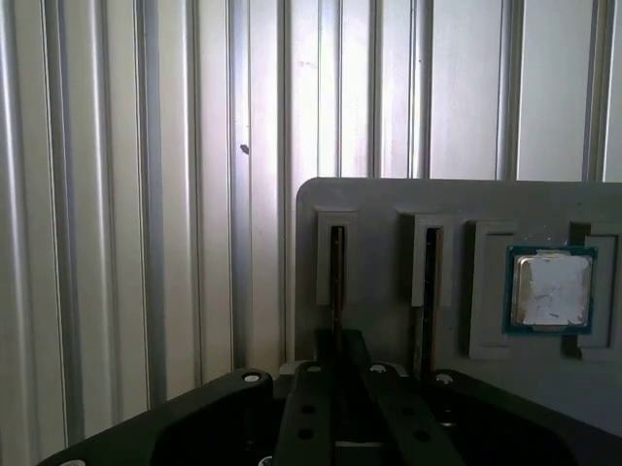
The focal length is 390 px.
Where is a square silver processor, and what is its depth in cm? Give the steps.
Location: (551, 279)
Edges: (548, 329), (554, 251)
Size in pixels = √((554 - 548)² + (329 - 251)²) = 78 px
Physical size ≈ 3.3 cm
Depth = focal length × physical size / size in pixels = 390 × 3.3 / 78 = 16.5 cm
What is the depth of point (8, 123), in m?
0.169
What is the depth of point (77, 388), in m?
0.180
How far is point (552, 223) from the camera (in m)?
0.161
